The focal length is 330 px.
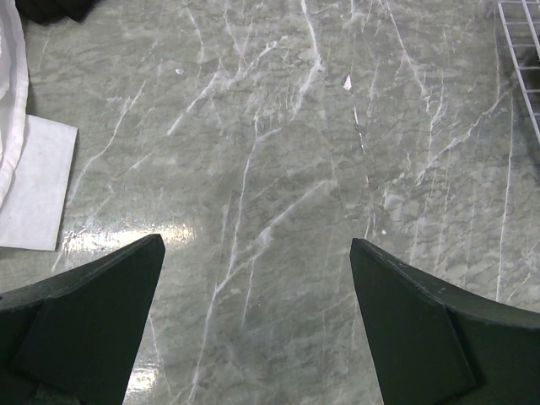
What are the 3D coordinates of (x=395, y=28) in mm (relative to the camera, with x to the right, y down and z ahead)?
(149, -208, 385)

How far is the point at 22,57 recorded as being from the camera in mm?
290

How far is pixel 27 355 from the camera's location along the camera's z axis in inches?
2.67

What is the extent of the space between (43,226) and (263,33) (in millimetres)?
278

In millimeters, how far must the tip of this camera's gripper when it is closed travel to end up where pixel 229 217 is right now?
156

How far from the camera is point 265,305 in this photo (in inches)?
11.55

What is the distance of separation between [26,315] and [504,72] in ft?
1.705

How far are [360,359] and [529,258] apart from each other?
0.228 metres

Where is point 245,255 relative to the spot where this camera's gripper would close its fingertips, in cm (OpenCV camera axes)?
(-1.5, 2.8, 14.9)

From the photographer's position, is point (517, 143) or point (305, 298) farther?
point (517, 143)

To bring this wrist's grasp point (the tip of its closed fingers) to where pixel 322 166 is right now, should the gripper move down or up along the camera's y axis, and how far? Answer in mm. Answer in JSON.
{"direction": "up", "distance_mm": 56}

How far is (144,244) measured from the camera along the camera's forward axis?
130 mm

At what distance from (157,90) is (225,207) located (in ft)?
0.423

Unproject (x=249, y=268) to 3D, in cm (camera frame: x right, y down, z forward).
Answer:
(-1.7, 5.7, 29.7)

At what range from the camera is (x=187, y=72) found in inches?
12.65

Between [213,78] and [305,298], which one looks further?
[213,78]

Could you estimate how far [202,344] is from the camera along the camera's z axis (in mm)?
277

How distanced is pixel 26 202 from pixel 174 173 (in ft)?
0.381

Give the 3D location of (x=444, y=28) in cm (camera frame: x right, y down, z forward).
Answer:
(21.6, -21.7, 40.2)

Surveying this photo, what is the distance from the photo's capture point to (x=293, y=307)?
0.298m

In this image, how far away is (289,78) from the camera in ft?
1.126

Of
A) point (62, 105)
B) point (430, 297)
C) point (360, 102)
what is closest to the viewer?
point (430, 297)

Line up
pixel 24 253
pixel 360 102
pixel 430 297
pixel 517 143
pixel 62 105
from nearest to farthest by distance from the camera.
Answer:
pixel 430 297, pixel 24 253, pixel 62 105, pixel 360 102, pixel 517 143

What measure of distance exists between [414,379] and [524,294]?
360 mm

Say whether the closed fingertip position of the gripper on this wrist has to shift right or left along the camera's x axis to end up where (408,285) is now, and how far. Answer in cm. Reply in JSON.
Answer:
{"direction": "right", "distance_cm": 4.4}

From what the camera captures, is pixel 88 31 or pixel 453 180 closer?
pixel 88 31

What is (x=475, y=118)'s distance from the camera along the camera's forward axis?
383 millimetres
